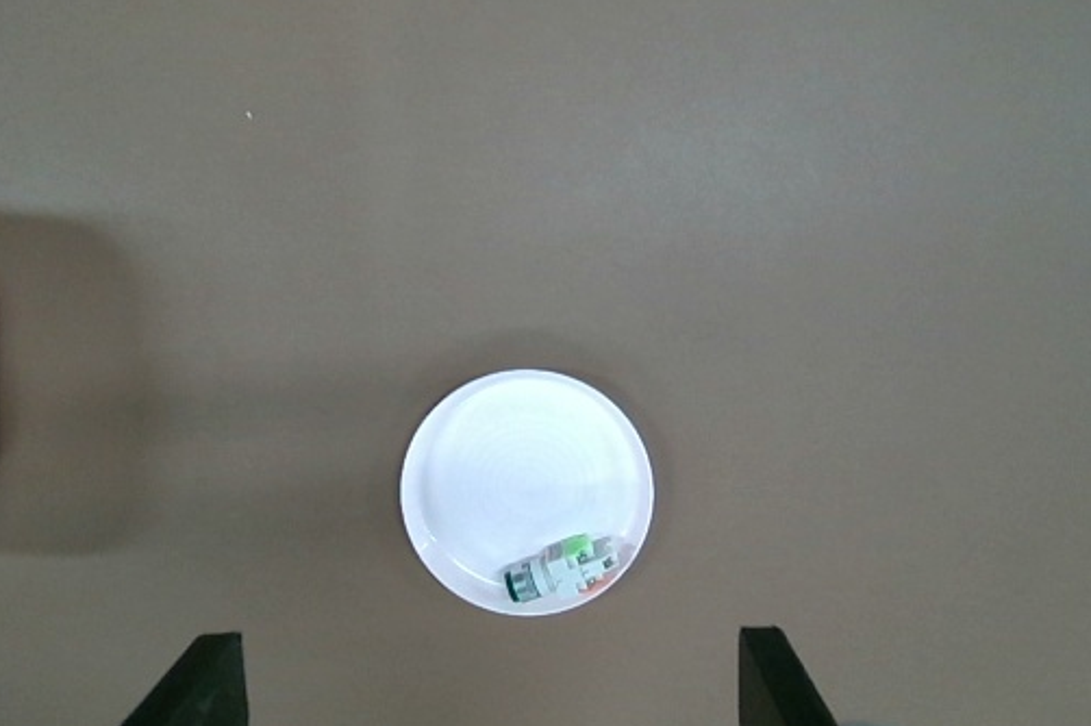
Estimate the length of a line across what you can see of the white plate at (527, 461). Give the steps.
Actual span: about 18.5 cm
Edge pixels: (400, 492), (653, 492)
Span in pixels = 653 - 400 = 253 px
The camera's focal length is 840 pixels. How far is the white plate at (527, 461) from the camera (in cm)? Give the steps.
Distance from the camera = focal length * actual span / span in pixels = 840 * 18.5 / 253 = 61.4 cm
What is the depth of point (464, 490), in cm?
62.8
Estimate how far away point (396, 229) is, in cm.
61.3
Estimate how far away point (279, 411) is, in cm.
62.8
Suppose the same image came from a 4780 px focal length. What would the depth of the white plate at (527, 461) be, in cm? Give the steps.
Distance from the camera = focal length * actual span / span in pixels = 4780 * 18.5 / 253 = 349.5 cm
